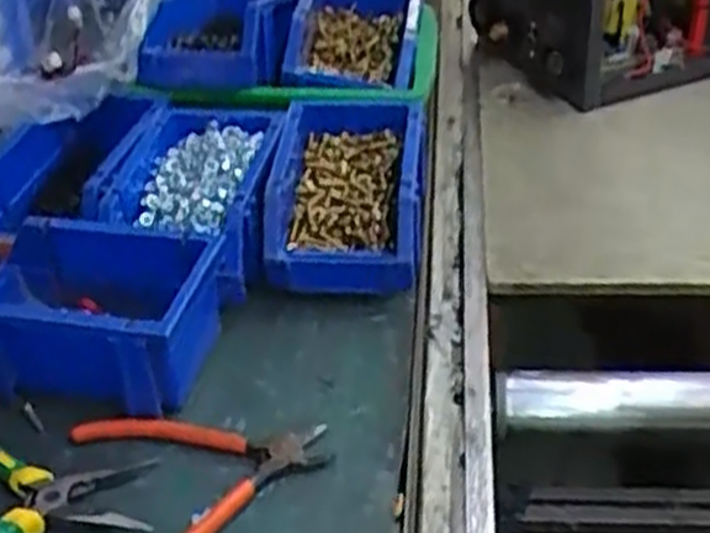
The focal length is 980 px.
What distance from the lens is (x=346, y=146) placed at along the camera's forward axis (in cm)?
72.0

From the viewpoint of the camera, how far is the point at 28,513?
1.663ft

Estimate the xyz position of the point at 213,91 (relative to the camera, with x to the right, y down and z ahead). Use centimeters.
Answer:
(-11.1, -13.7, 77.1)

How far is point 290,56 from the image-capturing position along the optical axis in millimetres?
751

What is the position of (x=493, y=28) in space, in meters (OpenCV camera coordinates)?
(0.133, -0.227, 0.943)

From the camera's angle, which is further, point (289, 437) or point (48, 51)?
point (48, 51)

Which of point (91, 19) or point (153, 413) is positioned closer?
point (153, 413)

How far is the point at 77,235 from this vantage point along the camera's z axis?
2.035ft

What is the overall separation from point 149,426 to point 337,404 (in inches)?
4.32

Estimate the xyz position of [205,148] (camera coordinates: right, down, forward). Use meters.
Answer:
(-0.107, -0.084, 0.704)

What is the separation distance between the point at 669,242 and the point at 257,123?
0.319 meters

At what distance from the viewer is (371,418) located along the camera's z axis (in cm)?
57.4

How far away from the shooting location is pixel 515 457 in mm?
923

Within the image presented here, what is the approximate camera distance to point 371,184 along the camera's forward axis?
0.699 m

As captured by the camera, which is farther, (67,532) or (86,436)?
(86,436)

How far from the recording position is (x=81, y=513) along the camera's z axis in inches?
20.10

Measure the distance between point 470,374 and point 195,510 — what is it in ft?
0.646

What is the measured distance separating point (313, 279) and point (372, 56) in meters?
0.271

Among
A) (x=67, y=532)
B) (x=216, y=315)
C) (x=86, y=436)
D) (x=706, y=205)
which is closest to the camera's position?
(x=67, y=532)

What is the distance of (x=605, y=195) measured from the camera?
0.767 m

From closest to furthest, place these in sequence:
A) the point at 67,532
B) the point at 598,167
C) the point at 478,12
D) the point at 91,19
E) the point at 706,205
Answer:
the point at 67,532, the point at 706,205, the point at 598,167, the point at 91,19, the point at 478,12

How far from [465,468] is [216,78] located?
38.3 centimetres

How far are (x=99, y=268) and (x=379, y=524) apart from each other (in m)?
0.246
